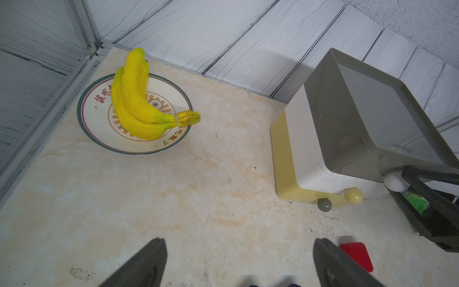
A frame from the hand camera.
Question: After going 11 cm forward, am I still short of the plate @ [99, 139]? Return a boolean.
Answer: True

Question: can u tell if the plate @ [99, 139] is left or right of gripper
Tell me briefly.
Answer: Left, that's it.

